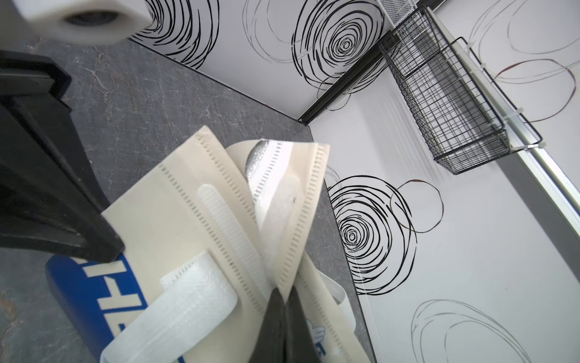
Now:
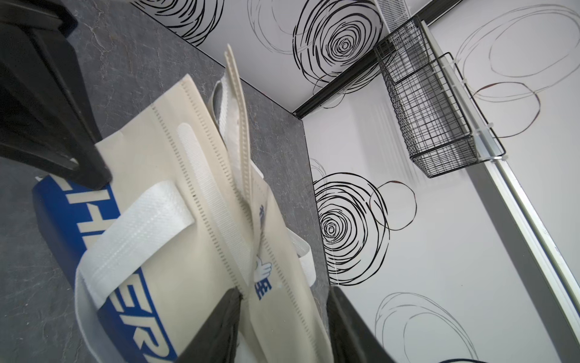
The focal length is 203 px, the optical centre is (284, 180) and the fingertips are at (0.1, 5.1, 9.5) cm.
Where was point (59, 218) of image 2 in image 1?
[77, 295]
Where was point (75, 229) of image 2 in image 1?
[96, 306]
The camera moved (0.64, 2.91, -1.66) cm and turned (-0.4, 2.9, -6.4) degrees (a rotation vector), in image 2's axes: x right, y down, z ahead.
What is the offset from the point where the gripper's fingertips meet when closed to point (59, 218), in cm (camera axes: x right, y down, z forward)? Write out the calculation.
Match in image 1: (77, 295)
Lens distortion: small, but non-square pixels can throw off triangulation
Estimated depth ≈ 13.9 cm
Right of the camera ≈ -15.4 cm
Down from the camera ≈ 2.4 cm
From the fingertips = (right, down, depth) − fingertips = (-15.4, 2.4, 13.9) − (0.1, 5.1, 9.5) = (-15.5, -2.7, 4.4) cm
Would the fingertips close on that exact spot? no
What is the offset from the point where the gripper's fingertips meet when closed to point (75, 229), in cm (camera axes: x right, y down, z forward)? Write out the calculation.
Match in image 1: (96, 306)
Lens distortion: small
With the camera's turn undone = (96, 306) rotated by (0.4, -2.9, 6.4) degrees = (63, 287)
Parallax in y = 287 − 229 = 58 px
Pixels from centre = 287 − 180 = 107 px
Depth = (focal length × move down − pixels from centre × move ahead) ÷ parallax = (203 × 2.91 − 107 × (-1.66)) ÷ 58 = (590.73 − (-177.62)) ÷ 58 = 768.35 ÷ 58 = 13.2 cm
Right of the camera ≈ -13.6 cm
Down from the camera ≈ 3.0 cm
From the fingertips = (right, down, depth) − fingertips = (-13.6, 3.0, 13.2) − (0.1, 5.1, 9.5) = (-13.7, -2.1, 3.7) cm
Would the fingertips close on that exact spot? no
